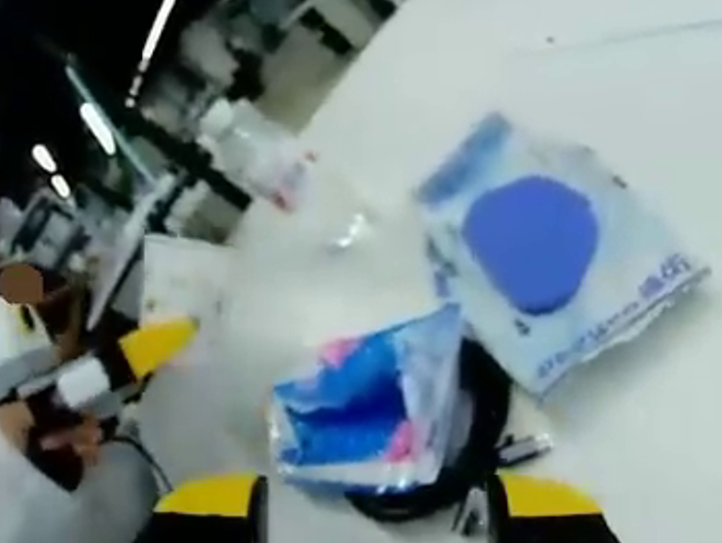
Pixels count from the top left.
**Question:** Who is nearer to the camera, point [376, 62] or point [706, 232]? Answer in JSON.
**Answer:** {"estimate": "point [706, 232]"}

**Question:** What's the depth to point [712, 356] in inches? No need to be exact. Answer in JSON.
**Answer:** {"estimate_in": 6}

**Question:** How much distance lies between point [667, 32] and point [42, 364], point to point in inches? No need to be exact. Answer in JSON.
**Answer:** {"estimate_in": 21}

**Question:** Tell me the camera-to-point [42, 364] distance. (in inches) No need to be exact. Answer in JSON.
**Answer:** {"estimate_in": 10}

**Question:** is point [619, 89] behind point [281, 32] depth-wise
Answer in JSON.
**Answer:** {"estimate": false}

